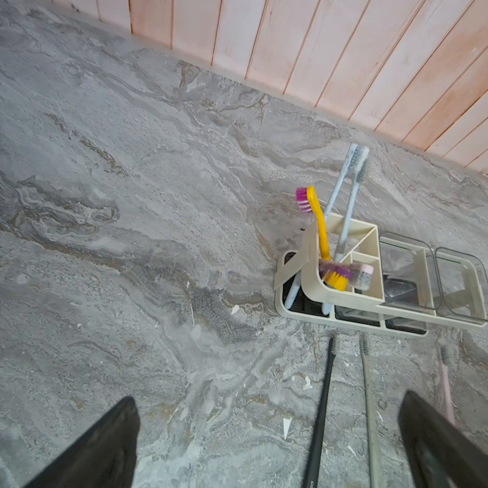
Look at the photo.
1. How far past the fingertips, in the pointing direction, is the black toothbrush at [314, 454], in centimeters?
10.4 cm
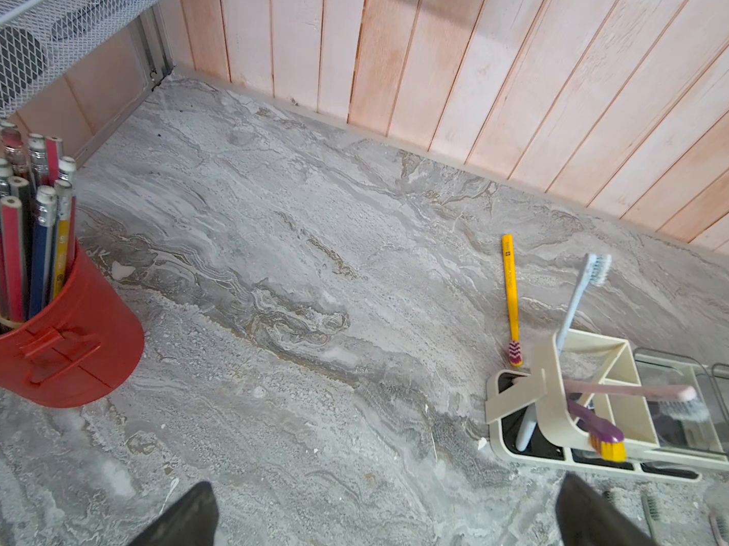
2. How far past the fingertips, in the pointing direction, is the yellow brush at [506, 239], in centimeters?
38.0 cm
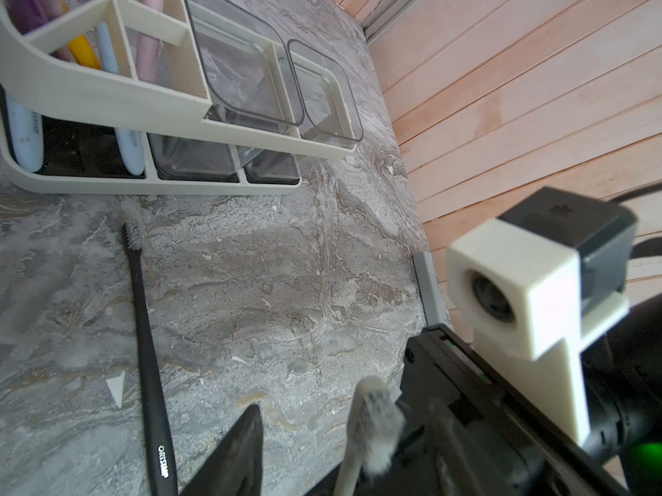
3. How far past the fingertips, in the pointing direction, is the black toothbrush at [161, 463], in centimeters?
4.6 cm
